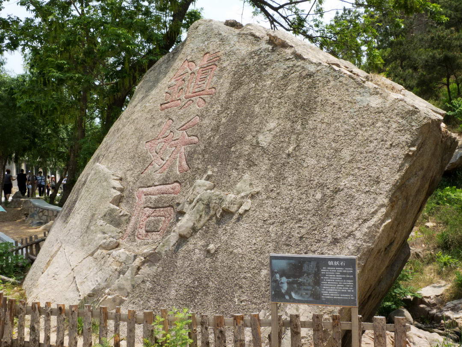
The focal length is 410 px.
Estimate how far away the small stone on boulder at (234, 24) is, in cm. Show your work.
Opposite edges: (224, 20), (242, 27)
Physical size ≈ 28.6 cm
Size in the image = √((242 − 224)² + (27 − 20)²) = 19 px
Distance = focal length × physical size ÷ size in the image = 410 × 28.6 ÷ 19 = 617.2 cm
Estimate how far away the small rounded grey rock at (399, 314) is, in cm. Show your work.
Opposite edges: (388, 316), (413, 319)
Physical size ≈ 34.5 cm
Size in the image = √((413 − 388)² + (319 − 316)²) = 25 px
Distance = focal length × physical size ÷ size in the image = 410 × 34.5 ÷ 25 = 565.8 cm
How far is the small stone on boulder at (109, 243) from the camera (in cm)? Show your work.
Opposite edges: (99, 247), (119, 242)
Physical size ≈ 22.6 cm
Size in the image = √((119 − 99)² + (247 − 242)²) = 21 px
Distance = focal length × physical size ÷ size in the image = 410 × 22.6 ÷ 21 = 441.2 cm
